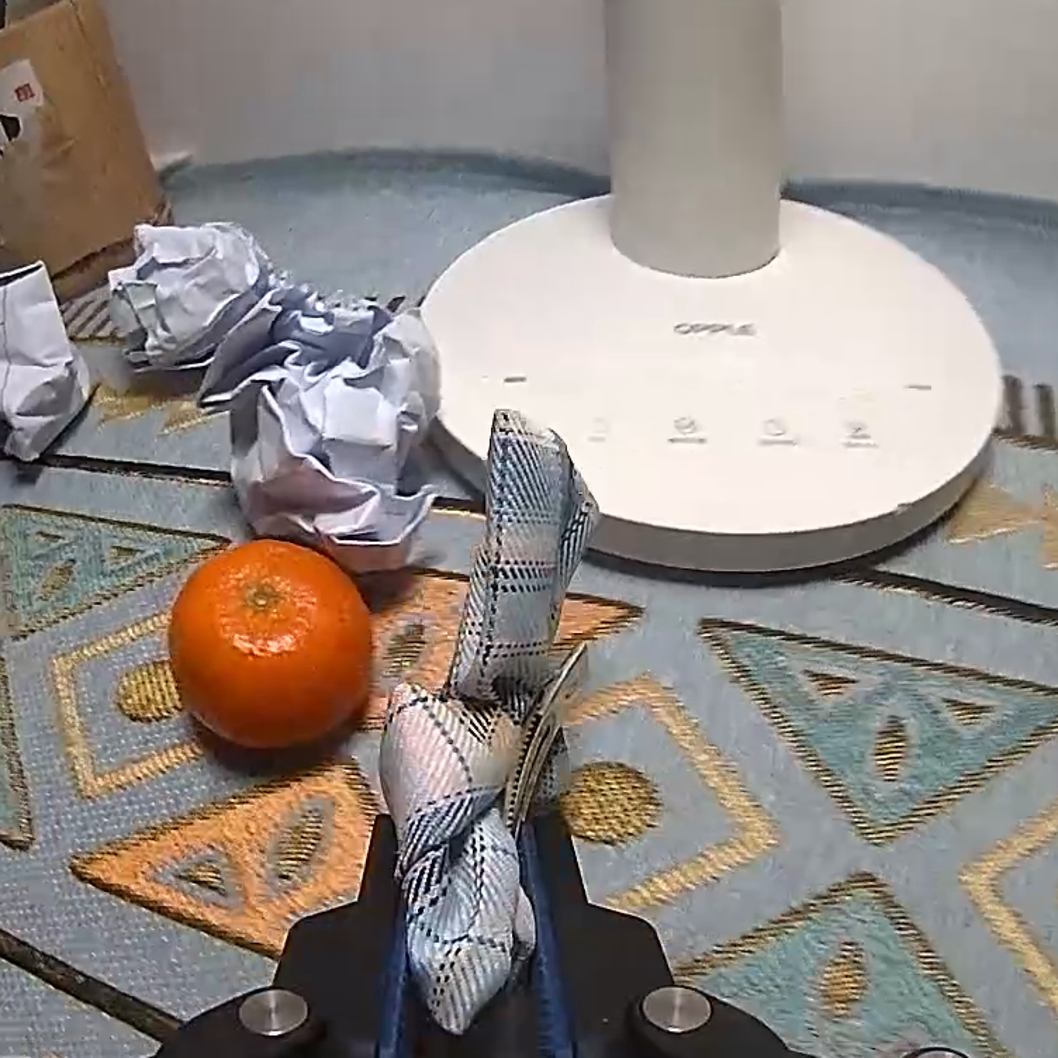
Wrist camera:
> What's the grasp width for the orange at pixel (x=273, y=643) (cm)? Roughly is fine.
~4 cm
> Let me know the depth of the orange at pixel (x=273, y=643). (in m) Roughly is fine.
~0.15 m
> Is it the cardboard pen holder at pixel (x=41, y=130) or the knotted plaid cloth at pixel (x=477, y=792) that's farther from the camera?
the cardboard pen holder
